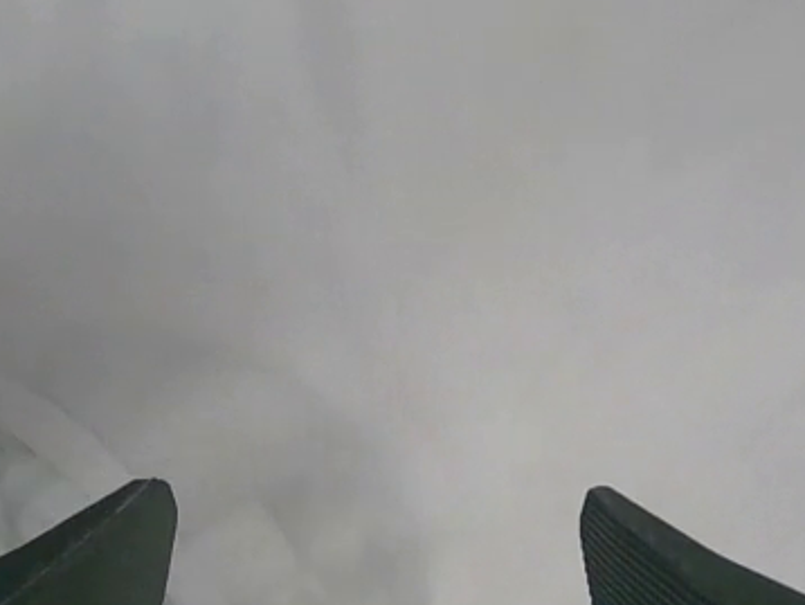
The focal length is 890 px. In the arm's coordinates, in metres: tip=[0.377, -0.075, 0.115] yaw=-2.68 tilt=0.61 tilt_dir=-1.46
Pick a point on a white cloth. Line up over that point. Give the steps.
White cloth: at (419, 194)
Spot straight below the gripper: (290, 350)
Gap right in the image ≈ 0.036 m
Gap up in the image ≈ 0.043 m
Image right, in the arm's axes = (cos(yaw), sin(yaw)) = (cos(-2.68), sin(-2.68)) = (-0.895, -0.445)
Image up, in the arm's axes = (-sin(yaw), cos(yaw)) = (0.445, -0.895)
Move = gap right × image right + gap up × image up = 0.036 × (-0.895, -0.445) + 0.043 × (0.445, -0.895) = (-0.013, -0.055) m
Goal = tip + move = (0.377, -0.075) + (-0.013, -0.055) = (0.364, -0.130) m
Distance to move = √((-0.013)² + (-0.055)²) = 0.057 m
Lined up already (within 0.02 m)? 0.057 ≥ 0.02, so no
